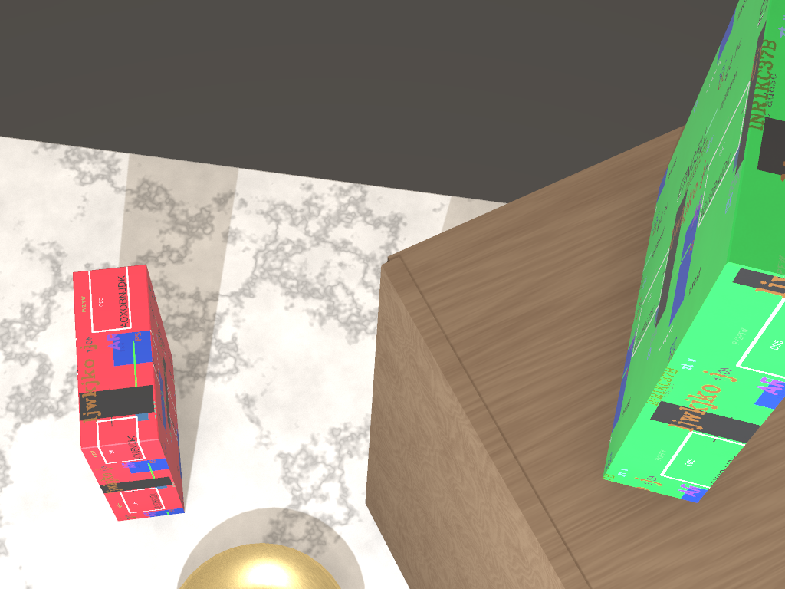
The depth of the box at pixel (126, 393) is 1.109 meters.
Pixel (370, 460) is at a depth of 1.165 meters.
Pixel (390, 380) and the box at pixel (126, 393) sit about 0.266 meters from each other.
The image puts pixel (122, 486) at a depth of 1.186 meters.
The camera is separated from pixel (390, 380) by 0.953 meters.
